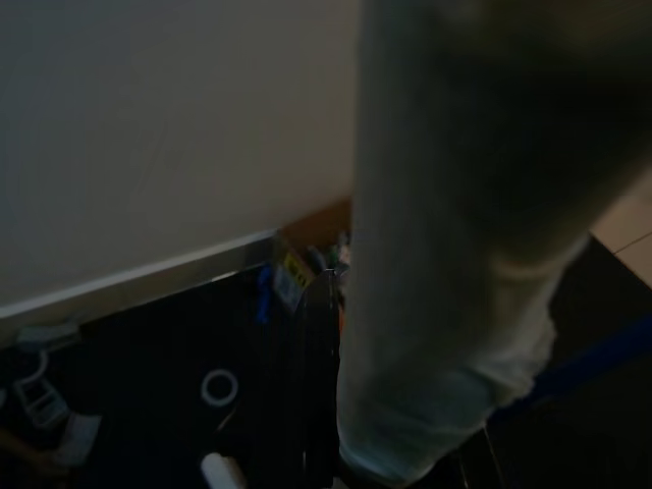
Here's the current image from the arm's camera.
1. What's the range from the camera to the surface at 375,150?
Roughly 0.051 m.
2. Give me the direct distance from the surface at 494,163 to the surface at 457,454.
Roughly 0.045 m.
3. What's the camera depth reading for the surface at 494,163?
Roughly 0.043 m.
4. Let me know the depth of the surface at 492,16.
Roughly 0.063 m.
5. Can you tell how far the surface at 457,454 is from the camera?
Roughly 0.063 m.
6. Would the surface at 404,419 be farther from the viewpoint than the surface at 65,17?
No.
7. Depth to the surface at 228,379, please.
Roughly 0.672 m.
